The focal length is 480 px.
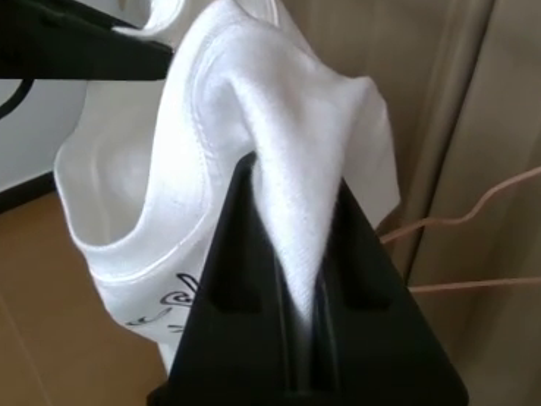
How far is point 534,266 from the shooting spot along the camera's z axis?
0.866 metres

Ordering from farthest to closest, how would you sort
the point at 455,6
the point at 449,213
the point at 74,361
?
the point at 74,361
the point at 449,213
the point at 455,6

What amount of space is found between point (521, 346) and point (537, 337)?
52 millimetres

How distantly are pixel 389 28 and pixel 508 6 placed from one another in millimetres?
218

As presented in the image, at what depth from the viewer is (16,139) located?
4.896ft

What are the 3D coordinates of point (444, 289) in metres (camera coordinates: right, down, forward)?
(0.379, 0.188, 1.054)

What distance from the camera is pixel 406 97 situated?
905mm

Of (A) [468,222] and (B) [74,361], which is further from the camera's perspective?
(B) [74,361]

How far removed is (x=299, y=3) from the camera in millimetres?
1002

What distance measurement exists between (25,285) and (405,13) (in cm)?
131.2

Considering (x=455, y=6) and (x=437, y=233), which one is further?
(x=437, y=233)

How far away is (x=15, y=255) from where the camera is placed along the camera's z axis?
1506 millimetres

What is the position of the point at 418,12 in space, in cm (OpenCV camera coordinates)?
(25.5, -32.9, 80.7)

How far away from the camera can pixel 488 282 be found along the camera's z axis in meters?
0.952

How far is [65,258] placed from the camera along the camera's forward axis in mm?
1527

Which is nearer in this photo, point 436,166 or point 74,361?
point 436,166

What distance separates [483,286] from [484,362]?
0.225 metres

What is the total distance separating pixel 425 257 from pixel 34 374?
1046 mm

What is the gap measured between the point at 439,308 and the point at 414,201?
27.8 cm

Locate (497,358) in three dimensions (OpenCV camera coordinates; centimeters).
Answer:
(48.8, 33.4, 104.7)

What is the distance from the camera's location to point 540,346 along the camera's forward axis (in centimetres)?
94.7

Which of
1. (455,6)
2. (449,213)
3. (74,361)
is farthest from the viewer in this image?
(74,361)

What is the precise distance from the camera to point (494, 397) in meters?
1.117
